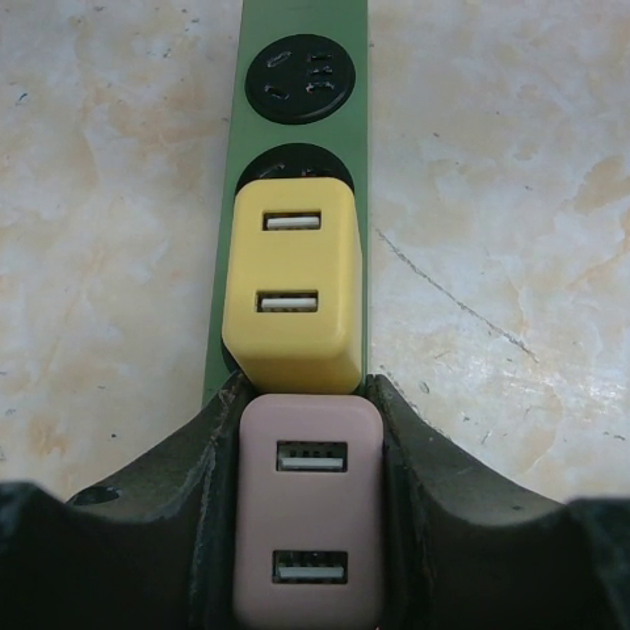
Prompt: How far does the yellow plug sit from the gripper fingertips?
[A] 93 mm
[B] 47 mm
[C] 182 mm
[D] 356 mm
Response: B

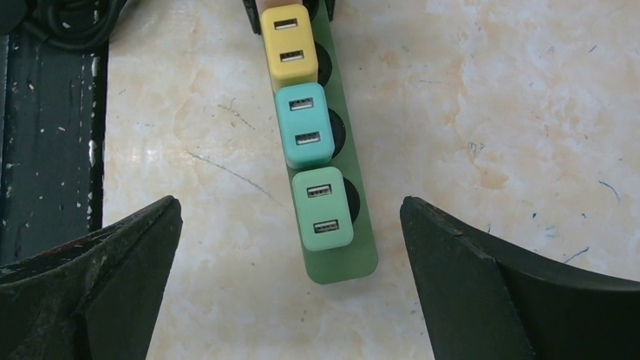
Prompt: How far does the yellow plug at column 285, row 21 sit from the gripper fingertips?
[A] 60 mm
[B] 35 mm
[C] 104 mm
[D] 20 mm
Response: C

